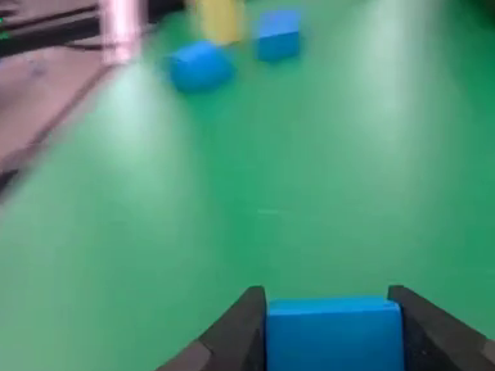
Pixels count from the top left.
Is the blue block at <201, 69> too wide for the robot's fingers, which open to 2 centimeters?
[1] No [2] Yes
-> [2]
To reach the blue block at <201, 69>, which way would the blue cube at <278, 25> need to slide across the image, right or left?
[1] left [2] right
-> [1]
